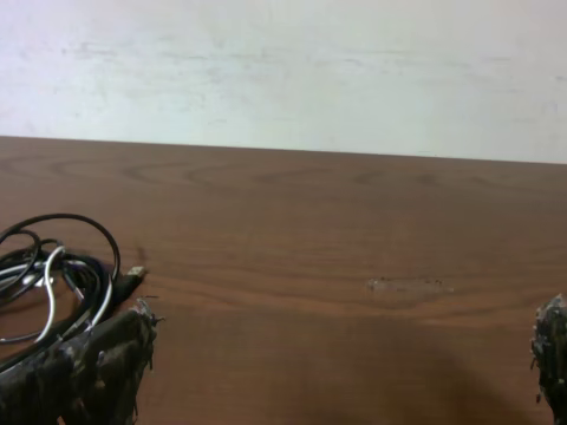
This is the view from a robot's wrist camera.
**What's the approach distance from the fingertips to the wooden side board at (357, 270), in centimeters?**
24.2 cm.

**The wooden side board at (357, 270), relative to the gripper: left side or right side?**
Right.

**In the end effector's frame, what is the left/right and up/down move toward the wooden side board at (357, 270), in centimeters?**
1.8 cm right, then 13.6 cm down.

